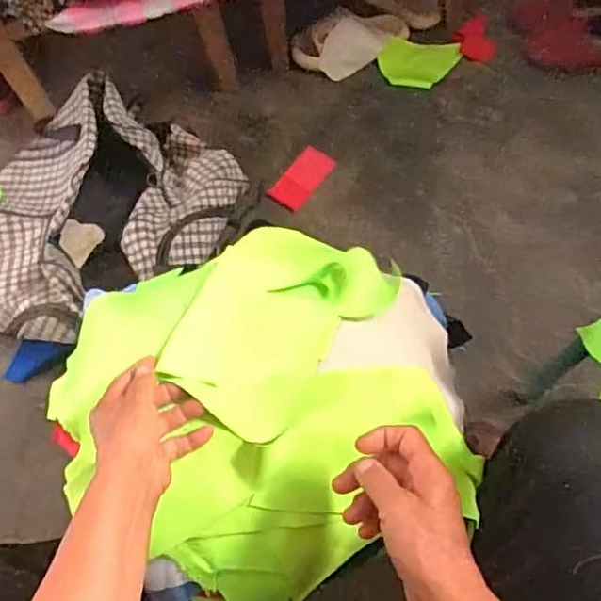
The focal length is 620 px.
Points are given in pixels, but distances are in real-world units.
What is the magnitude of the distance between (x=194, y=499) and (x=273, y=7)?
36.96 inches

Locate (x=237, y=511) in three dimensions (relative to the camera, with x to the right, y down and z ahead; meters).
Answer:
(-0.053, 0.178, 0.524)

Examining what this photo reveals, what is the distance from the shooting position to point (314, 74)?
3.940 feet

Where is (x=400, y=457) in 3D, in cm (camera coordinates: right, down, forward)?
(7.2, 11.3, 44.8)

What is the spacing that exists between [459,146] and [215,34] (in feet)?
1.587

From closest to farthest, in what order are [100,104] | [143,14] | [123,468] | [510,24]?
[123,468] < [143,14] < [100,104] < [510,24]

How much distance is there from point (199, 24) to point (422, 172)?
0.485 meters

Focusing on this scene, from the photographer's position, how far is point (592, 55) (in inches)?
44.11

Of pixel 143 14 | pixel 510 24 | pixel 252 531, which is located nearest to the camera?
pixel 252 531

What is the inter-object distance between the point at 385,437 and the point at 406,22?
3.371 feet

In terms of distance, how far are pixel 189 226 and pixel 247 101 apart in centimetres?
33.5

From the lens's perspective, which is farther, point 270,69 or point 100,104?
point 270,69

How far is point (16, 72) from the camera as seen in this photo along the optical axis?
43.51 inches

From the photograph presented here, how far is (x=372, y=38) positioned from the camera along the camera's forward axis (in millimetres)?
1208

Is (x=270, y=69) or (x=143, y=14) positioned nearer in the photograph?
(x=143, y=14)

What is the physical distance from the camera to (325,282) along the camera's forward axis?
1.988ft

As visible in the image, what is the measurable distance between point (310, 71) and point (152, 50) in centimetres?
29.7

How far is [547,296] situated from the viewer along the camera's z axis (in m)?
0.946

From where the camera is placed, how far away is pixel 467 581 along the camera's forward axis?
0.366 metres

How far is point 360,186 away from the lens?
1.074 meters

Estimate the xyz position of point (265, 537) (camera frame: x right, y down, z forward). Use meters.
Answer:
(-0.030, 0.200, 0.524)

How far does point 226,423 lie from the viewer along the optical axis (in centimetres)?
54.2

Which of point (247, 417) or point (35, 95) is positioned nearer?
point (247, 417)
